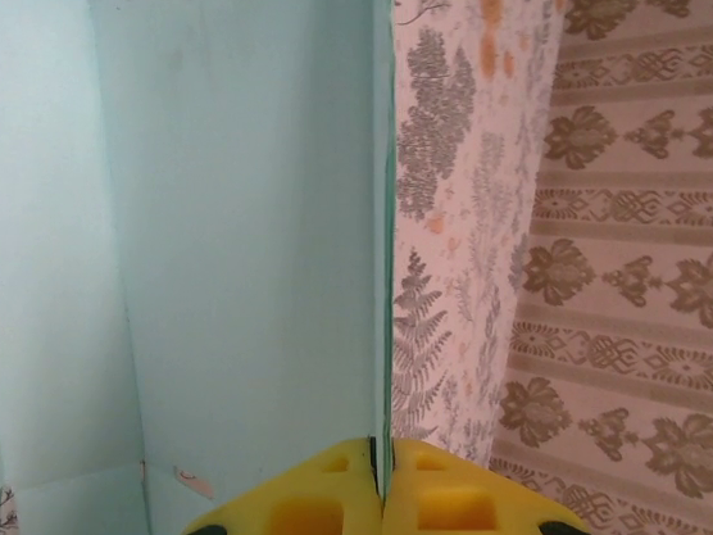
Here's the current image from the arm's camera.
distance from camera to the box at (217, 199) - 0.176 m
the spot at pixel (575, 244) depth estimate - 0.493 m
depth order the spot at pixel (195, 211) vs the spot at pixel (705, 309) - farther - the spot at pixel (705, 309)
the spot at pixel (457, 461) vs the spot at pixel (630, 4) nearer camera - the spot at pixel (457, 461)
